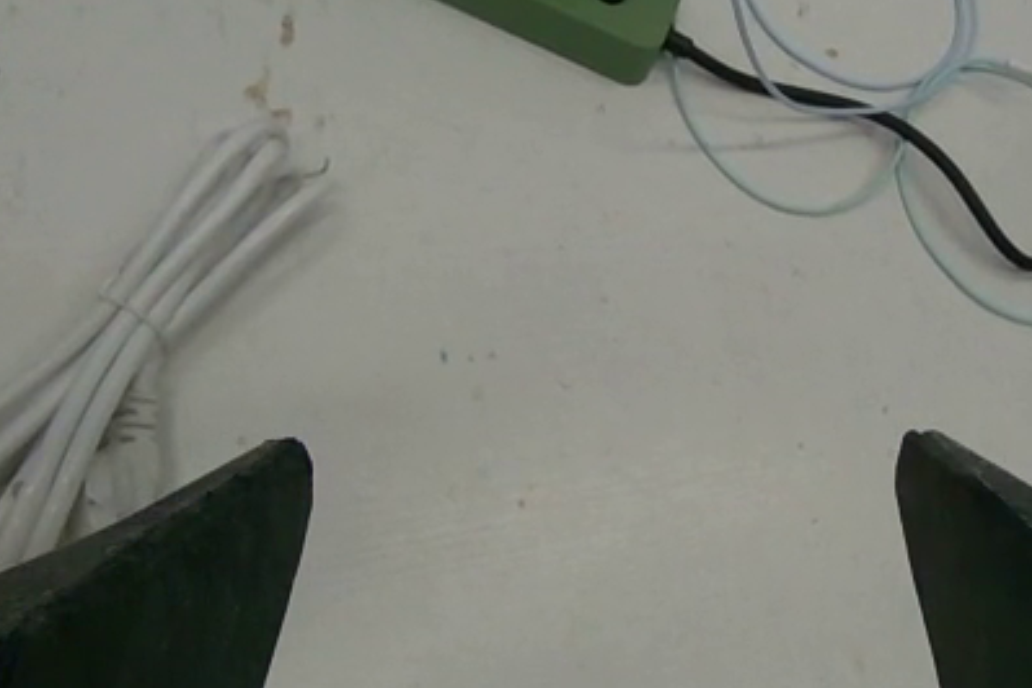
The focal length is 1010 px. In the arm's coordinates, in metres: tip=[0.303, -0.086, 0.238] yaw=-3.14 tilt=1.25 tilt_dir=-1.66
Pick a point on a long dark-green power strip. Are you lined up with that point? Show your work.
Long dark-green power strip: pixel (606, 16)
Spot straight below the gripper: (450, 599)
Error right in the picture ≈ 0.044 m
Error up in the picture ≈ 0.239 m
Picture right, in the arm's axes = (cos(yaw), sin(yaw)) = (cos(-3.14), sin(-3.14)) = (-1.000, -0.002)
Picture up, in the arm's axes = (-sin(yaw), cos(yaw)) = (0.002, -1.000)
Move = error right × picture right + error up × picture up = 0.044 × (-1.000, -0.002) + 0.239 × (0.002, -1.000) = (-0.044, -0.239) m
New position = tip + move = (0.303, -0.086) + (-0.044, -0.239) = (0.259, -0.325) m
Length of the move = √((-0.044)² + (-0.239)²) = 0.243 m
Lined up (within 0.02 m)? 0.243 ≥ 0.02, so no
